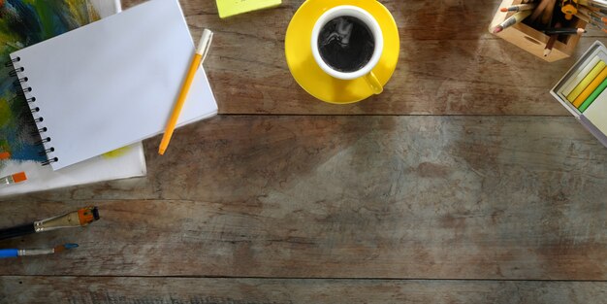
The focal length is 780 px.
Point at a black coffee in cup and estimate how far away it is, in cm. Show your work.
Pixel: (346, 44)
Opposite edges: (320, 31), (371, 56)
Apparent size = sqrt((371 - 320)**2 + (56 - 31)**2) = 57 px
True size ~ 6.3 cm
Depth = focal length * true size / apparent size = 780 * 6.3 / 57 = 86.2 cm
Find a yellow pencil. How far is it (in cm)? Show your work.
Pixel: (186, 88)
Opposite edges: (159, 153), (209, 30)
Apparent size = sqrt((209 - 159)**2 + (153 - 30)**2) = 133 px
True size ~ 15.3 cm
Depth = focal length * true size / apparent size = 780 * 15.3 / 133 = 89.7 cm
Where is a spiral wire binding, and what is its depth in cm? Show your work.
Pixel: (33, 109)
Opposite edges: (12, 59), (51, 162)
Apparent size = sqrt((51 - 12)**2 + (162 - 59)**2) = 110 px
True size ~ 12.9 cm
Depth = focal length * true size / apparent size = 780 * 12.9 / 110 = 91.5 cm
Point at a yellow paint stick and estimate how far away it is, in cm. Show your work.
Pixel: (586, 81)
Opposite edges: (568, 100), (604, 62)
Apparent size = sqrt((604 - 568)**2 + (100 - 62)**2) = 52 px
True size ~ 5.9 cm
Depth = focal length * true size / apparent size = 780 * 5.9 / 52 = 88.5 cm
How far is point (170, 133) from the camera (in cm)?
90.0
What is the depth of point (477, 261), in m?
0.931
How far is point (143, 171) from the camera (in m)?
0.926
